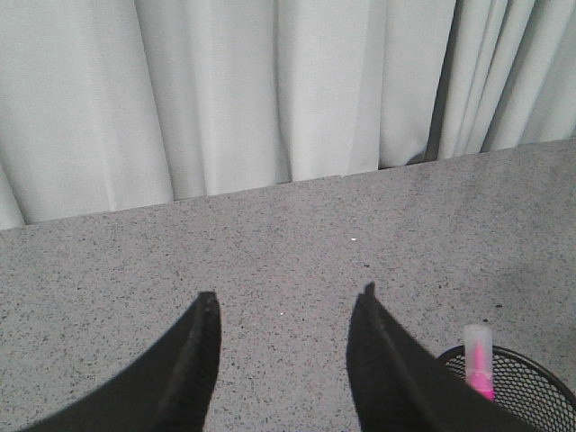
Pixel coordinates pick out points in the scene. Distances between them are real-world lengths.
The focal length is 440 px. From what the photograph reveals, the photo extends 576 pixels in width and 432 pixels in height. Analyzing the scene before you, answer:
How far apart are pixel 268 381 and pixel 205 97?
11.11 inches

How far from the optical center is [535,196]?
1.922 ft

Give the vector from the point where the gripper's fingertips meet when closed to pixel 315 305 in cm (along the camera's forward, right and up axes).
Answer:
(29.7, 2.5, -6.7)

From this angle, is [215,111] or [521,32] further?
[521,32]

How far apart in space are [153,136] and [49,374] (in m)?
0.241

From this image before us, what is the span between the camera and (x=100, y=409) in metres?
0.064

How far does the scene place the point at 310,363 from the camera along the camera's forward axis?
36.4cm

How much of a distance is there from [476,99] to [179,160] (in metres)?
0.424

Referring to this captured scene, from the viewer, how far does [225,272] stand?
44.0 centimetres

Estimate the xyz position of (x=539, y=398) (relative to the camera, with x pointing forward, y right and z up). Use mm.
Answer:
(261, 147, -117)

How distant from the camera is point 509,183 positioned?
60.9 cm

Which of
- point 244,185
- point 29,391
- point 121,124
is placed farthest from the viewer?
point 244,185

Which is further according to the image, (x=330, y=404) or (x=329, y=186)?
(x=329, y=186)

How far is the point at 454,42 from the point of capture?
584 mm

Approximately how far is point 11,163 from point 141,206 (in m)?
0.135

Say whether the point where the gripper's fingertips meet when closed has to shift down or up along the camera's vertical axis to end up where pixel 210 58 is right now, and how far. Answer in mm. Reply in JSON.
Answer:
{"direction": "up", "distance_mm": 170}

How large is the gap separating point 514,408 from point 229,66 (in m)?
0.373

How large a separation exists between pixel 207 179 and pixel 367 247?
204 mm

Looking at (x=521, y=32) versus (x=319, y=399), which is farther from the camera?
(x=521, y=32)

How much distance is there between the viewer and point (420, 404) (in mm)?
68

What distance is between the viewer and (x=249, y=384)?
13.59 inches

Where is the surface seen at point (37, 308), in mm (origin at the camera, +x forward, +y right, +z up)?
(390, -218, -96)

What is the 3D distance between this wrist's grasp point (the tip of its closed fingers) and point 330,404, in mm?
254

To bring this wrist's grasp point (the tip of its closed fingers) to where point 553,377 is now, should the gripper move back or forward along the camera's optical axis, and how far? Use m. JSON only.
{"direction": "forward", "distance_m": 0.143}

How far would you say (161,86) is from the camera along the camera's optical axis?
0.464 metres

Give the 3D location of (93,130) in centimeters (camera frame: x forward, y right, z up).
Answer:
(43.9, -19.2, 6.7)

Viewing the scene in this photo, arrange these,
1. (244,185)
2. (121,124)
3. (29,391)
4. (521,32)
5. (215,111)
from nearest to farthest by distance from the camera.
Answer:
(29,391) → (121,124) → (215,111) → (244,185) → (521,32)
